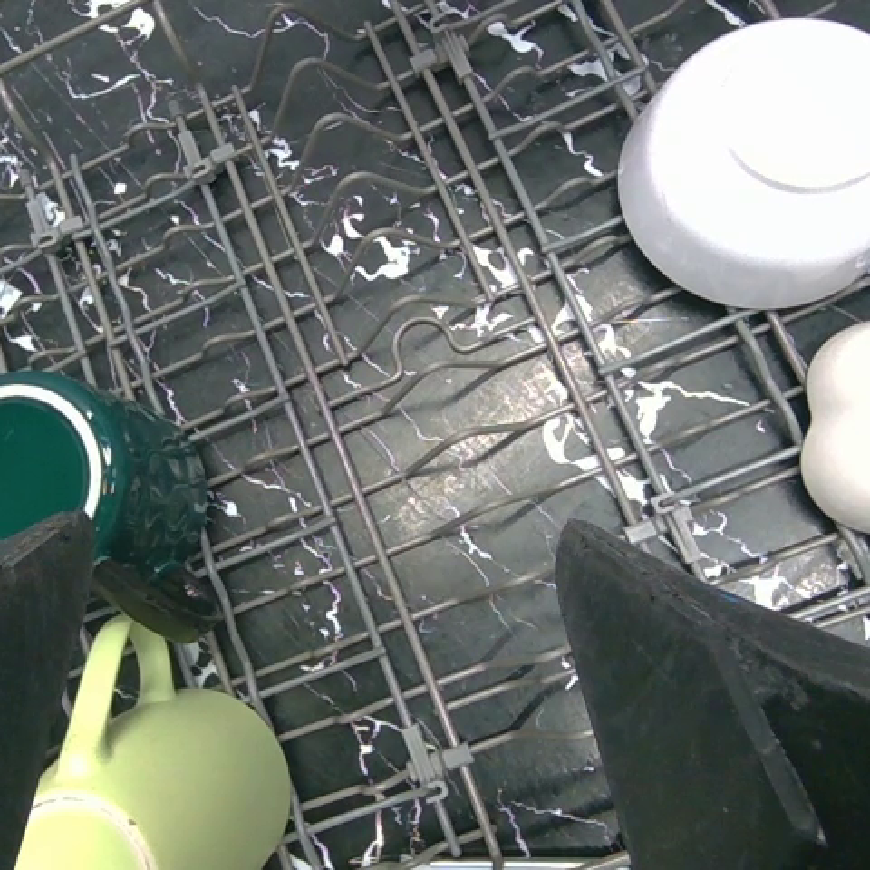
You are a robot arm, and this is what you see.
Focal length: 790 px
Question: A hand reaching in from which edge of the photo is more likely to knock the white bowl at [778, 158], left or right?
Answer: right

Question: Which side of the image has the white bowl at [778, 158] in it, left or right?
Answer: right

Question: Assuming x increases rightward, does the dish rack at [281, 240] have a smaller x-coordinate than the image's centre pixel?
Answer: yes

